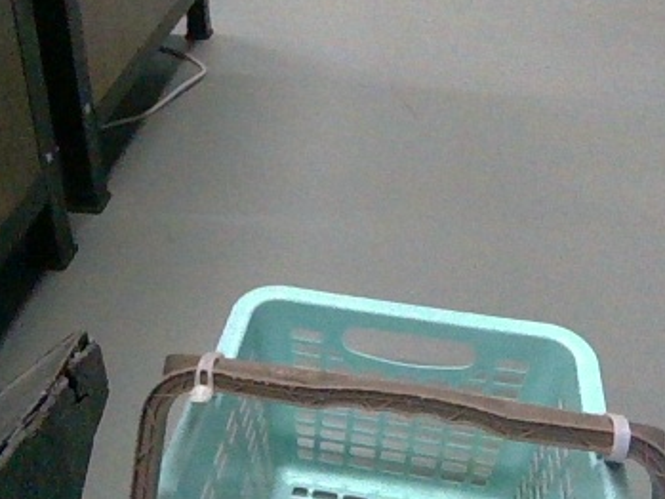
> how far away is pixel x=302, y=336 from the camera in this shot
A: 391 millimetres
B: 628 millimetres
B
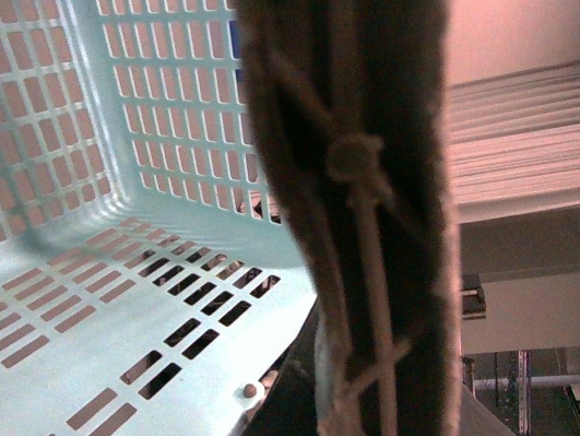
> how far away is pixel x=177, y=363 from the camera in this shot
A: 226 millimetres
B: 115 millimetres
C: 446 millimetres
A
